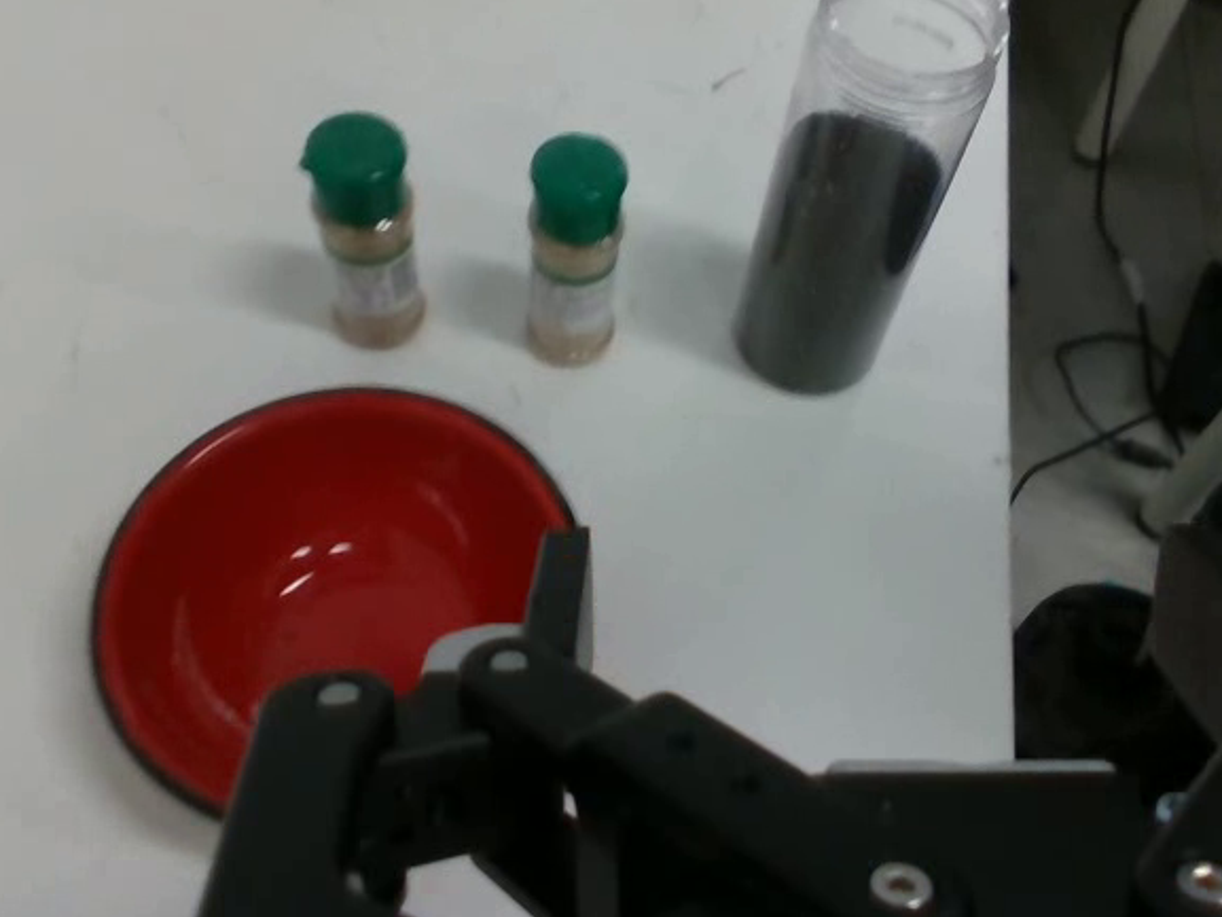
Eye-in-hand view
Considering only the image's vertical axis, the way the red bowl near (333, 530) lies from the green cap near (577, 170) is down.
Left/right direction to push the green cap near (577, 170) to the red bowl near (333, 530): left.
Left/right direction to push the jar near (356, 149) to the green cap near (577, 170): right.
